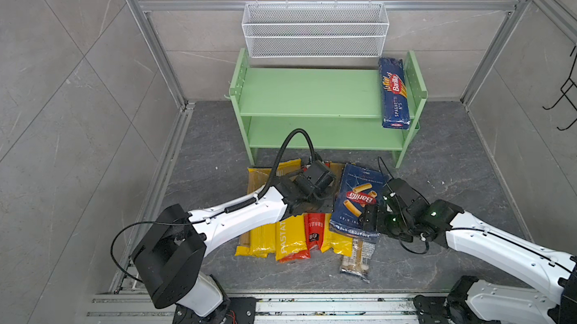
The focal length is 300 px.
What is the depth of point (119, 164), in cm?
86.3
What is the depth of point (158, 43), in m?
1.030
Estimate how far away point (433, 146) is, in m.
1.089
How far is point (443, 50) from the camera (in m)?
1.082
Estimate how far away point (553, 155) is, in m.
0.855
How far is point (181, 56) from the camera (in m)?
1.106
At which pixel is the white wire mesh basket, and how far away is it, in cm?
(266, 35), 95.2 cm
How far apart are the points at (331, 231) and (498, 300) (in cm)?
40.7
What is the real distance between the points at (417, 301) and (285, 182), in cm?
48.8
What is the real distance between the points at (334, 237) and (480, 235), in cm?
41.0
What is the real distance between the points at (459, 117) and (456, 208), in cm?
69.9
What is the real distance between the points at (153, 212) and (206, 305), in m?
0.455
